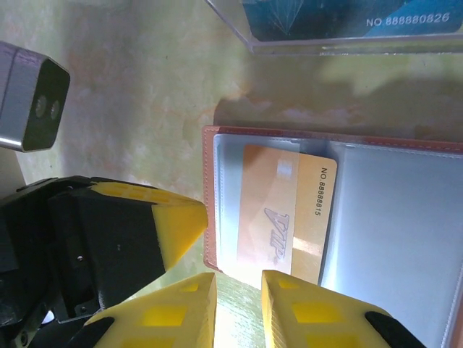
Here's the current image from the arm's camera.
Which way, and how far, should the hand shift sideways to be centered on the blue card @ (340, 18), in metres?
right 0.043 m

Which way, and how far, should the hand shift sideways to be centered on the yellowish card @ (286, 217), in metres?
right 0.027 m

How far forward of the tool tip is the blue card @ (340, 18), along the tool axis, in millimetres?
64 mm

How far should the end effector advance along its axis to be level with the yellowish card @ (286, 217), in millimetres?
61 mm

